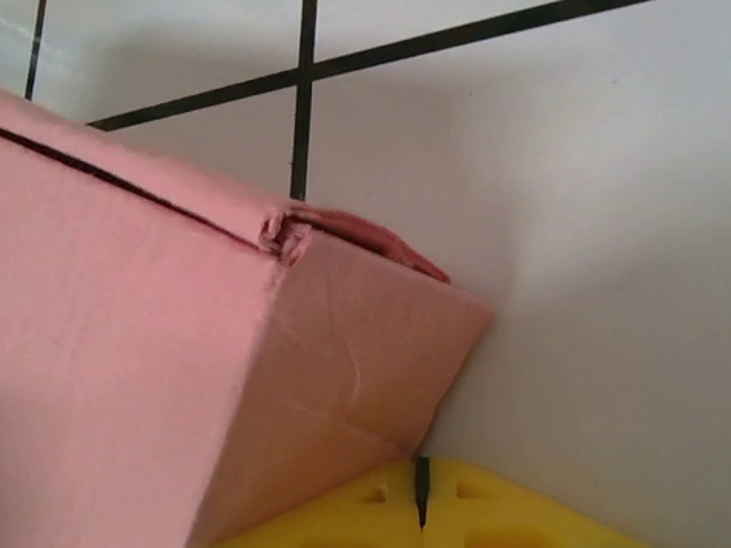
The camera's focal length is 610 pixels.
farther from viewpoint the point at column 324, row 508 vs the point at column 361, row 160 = The point at column 361, row 160.
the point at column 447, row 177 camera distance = 0.10 m.
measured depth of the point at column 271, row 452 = 0.07 m.
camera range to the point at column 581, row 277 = 0.09 m.
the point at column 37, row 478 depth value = 0.09 m.
